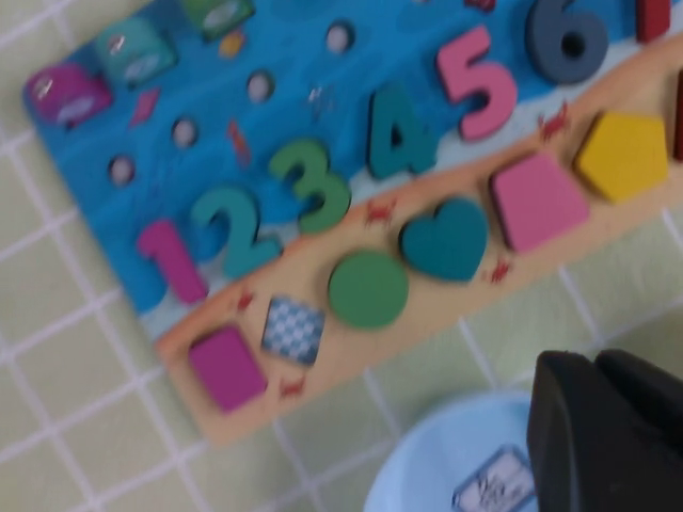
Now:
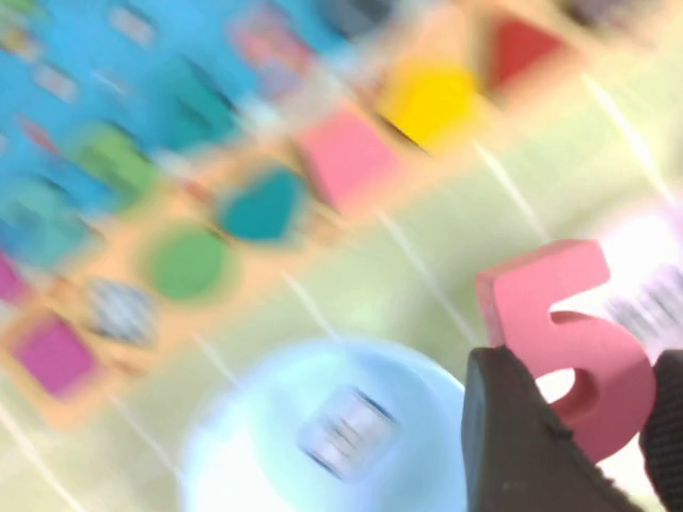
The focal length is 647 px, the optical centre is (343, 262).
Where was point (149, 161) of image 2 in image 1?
[344, 177]
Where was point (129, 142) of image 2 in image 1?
[328, 157]
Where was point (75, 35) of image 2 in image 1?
[292, 48]
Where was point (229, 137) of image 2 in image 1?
[426, 164]
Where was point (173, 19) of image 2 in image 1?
[389, 46]
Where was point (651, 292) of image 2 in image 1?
out of view
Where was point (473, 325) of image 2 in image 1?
hidden
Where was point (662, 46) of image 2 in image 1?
out of view
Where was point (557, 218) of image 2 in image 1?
out of view
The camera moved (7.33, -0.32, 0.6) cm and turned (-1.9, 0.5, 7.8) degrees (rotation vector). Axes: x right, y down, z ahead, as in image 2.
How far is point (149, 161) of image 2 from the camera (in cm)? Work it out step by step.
Match in image 1: (344, 177)
Lens distortion: small
With the camera's turn undone = (344, 177) rotated by (1.9, -0.5, -7.8) degrees = (325, 156)
Parallax in x = 325 − 149 = 176 px
Pixels from centre = 325 − 343 = -18 px
Depth = (focal length × move right − pixels from centre × move ahead) ÷ parallax = (647 × 7.33 − (-18) × 0.6) ÷ 176 = (4742.51 − (-10.8)) ÷ 176 = 4753.31 ÷ 176 = 27.0 cm
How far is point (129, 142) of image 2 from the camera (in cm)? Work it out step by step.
Match in image 1: (328, 157)
Lens distortion: small
With the camera's turn undone = (328, 157) rotated by (1.9, -0.5, -7.8) degrees = (307, 138)
Parallax in x = 307 − 129 = 178 px
Pixels from centre = 307 − 343 = -36 px
Depth = (focal length × move right − pixels from centre × move ahead) ÷ parallax = (647 × 7.33 − (-36) × 0.6) ÷ 178 = (4742.51 − (-21.6)) ÷ 178 = 4764.11 ÷ 178 = 26.8 cm
